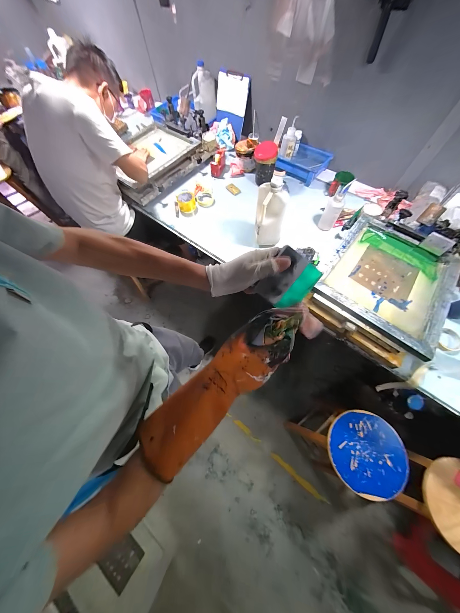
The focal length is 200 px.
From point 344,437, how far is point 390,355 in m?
0.39

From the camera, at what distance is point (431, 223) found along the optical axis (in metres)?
0.77

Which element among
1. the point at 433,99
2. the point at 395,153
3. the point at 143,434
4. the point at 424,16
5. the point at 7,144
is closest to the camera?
the point at 143,434

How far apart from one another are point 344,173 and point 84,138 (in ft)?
3.89

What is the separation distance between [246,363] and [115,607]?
1.23 metres

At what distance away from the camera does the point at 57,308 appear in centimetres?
27.8

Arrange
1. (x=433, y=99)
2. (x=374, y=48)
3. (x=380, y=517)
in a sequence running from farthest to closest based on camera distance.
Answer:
(x=380, y=517) > (x=433, y=99) > (x=374, y=48)

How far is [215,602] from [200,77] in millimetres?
3018

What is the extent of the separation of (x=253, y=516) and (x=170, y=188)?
193.7 centimetres

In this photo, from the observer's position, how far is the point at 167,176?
3.760ft

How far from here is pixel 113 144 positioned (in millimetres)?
840

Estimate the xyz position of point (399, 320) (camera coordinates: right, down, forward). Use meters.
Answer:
(0.545, 0.045, 0.640)

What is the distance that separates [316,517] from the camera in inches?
44.45

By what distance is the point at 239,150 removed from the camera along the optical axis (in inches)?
45.42

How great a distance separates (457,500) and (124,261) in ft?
4.30

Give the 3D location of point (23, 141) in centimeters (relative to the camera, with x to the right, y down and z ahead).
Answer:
(-181.0, -144.4, 174.5)

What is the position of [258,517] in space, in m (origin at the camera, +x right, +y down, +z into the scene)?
(0.165, 1.203, 1.137)

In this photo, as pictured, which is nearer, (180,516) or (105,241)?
(105,241)

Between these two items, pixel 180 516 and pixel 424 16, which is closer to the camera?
pixel 424 16

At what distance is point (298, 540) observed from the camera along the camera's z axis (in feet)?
3.62

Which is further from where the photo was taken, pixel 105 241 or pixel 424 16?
pixel 424 16

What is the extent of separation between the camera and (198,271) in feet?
1.11

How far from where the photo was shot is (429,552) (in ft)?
3.15
